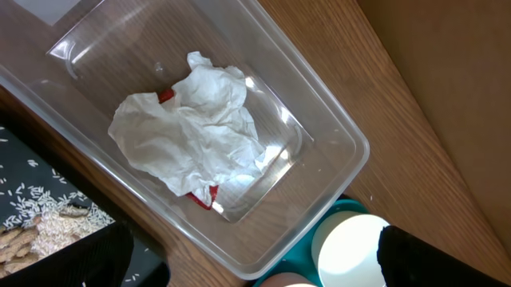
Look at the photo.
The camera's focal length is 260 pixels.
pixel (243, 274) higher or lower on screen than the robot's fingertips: lower
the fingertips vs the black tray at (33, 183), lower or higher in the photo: lower
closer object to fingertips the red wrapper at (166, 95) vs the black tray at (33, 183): red wrapper
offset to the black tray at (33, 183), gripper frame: left 24.0 cm; down 8.8 cm; forward 15.8 cm
